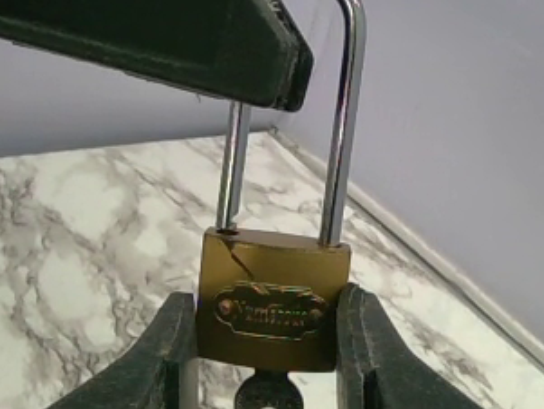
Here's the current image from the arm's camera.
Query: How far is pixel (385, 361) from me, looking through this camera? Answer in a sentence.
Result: From the lens, pixel (385, 361) is about 0.101 m away.
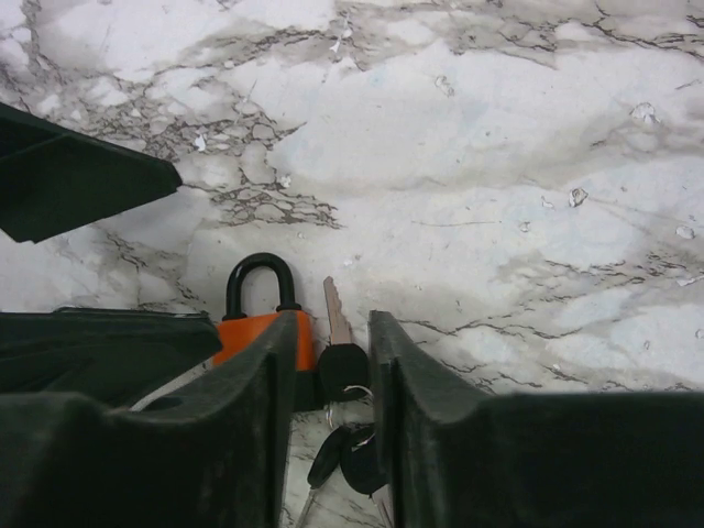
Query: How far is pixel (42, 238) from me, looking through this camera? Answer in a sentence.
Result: From the lens, pixel (42, 238) is about 0.188 m away.
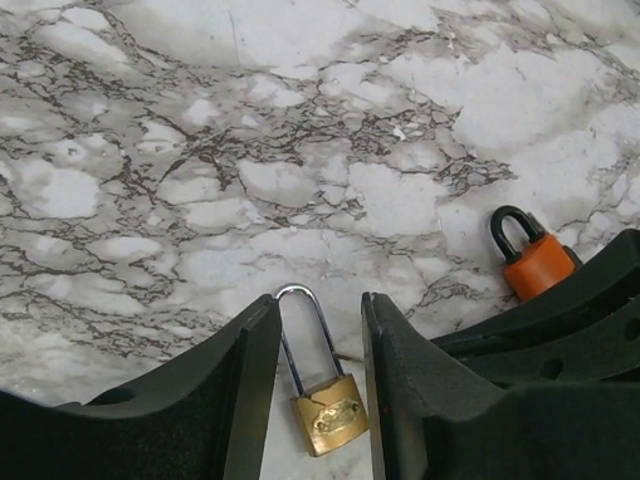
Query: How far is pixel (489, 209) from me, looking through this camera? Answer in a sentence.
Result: From the lens, pixel (489, 209) is about 0.297 m away.
